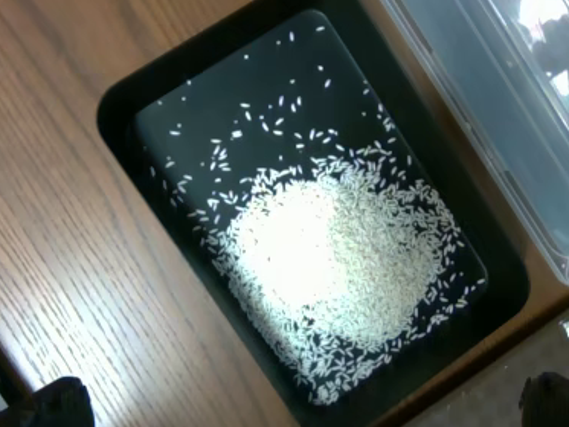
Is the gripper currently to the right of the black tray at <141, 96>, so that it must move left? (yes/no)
yes
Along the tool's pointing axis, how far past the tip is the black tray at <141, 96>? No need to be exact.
about 27 centimetres
